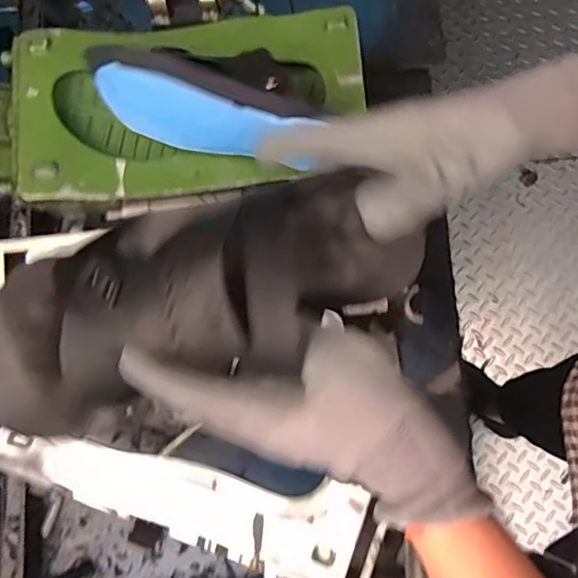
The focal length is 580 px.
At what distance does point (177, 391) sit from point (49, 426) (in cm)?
9.3

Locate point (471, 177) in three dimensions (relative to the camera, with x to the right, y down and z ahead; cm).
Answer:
(10.2, -6.2, 31.6)

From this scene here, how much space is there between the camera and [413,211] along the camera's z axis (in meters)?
0.302

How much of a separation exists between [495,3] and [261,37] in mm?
1225

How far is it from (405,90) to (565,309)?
0.820 m

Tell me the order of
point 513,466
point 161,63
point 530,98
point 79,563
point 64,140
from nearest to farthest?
point 530,98 < point 161,63 < point 64,140 < point 79,563 < point 513,466

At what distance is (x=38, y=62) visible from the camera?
22.38 inches

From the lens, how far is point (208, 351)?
0.992 ft

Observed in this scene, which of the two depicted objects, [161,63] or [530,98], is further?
[161,63]

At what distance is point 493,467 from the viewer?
126.4cm

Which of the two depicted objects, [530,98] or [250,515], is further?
[250,515]

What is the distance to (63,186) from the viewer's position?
0.550 meters

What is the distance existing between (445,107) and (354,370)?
16.2cm

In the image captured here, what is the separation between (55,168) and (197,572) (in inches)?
17.57

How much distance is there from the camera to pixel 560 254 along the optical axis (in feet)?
4.266

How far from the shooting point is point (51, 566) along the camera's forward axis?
657mm

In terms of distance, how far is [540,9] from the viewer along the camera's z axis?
5.026 ft

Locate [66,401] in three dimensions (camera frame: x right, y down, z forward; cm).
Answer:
(-12.9, 6.5, 35.1)

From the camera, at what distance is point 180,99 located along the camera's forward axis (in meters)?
0.494

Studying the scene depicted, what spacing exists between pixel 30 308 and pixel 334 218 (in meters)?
0.187

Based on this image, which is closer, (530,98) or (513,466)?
(530,98)

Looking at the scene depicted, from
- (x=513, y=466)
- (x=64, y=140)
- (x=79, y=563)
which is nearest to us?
(x=64, y=140)

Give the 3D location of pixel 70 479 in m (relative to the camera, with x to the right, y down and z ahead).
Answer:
(-0.178, 0.157, 0.497)
